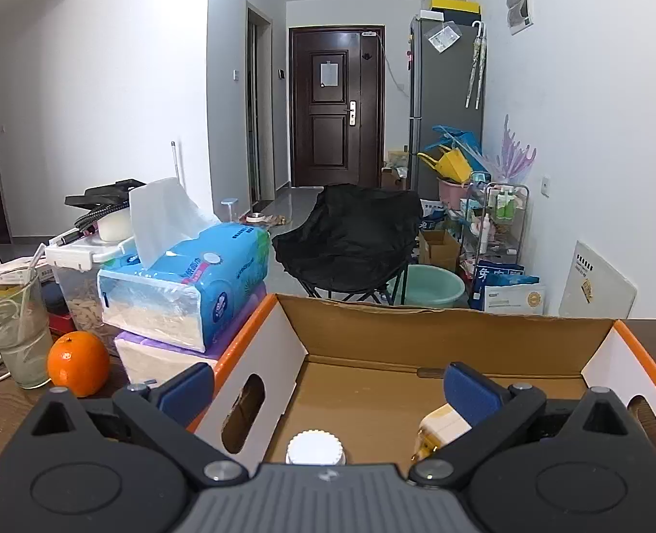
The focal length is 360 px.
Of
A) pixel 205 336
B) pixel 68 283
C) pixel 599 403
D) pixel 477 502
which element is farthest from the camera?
pixel 68 283

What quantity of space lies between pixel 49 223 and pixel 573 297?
13.497 feet

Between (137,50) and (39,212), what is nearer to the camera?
(137,50)

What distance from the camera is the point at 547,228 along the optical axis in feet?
4.776

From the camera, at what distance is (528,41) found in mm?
1451

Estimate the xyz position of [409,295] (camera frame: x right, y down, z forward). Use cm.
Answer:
(39.7, 14.0, 173.1)

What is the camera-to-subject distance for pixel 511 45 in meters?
1.703

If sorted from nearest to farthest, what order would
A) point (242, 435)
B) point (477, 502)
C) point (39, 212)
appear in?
point (477, 502), point (242, 435), point (39, 212)

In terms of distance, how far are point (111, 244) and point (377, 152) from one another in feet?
14.323

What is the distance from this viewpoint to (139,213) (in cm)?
22.6

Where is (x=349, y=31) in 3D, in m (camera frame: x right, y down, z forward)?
(0.257, -2.878, 3.750)

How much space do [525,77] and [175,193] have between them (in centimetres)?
204.5

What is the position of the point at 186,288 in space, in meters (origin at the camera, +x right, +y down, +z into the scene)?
(-0.095, 0.014, 0.229)

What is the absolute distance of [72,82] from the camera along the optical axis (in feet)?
7.267

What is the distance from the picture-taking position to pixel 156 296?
0.234 meters

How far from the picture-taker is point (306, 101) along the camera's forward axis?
4.196 meters

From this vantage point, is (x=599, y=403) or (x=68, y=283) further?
(x=68, y=283)

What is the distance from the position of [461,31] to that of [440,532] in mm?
3005

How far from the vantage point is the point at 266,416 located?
0.244 metres

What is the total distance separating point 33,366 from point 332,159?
4460 millimetres

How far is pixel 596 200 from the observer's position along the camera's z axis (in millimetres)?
1034

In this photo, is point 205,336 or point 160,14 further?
point 160,14

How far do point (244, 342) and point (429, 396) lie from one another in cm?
16.1
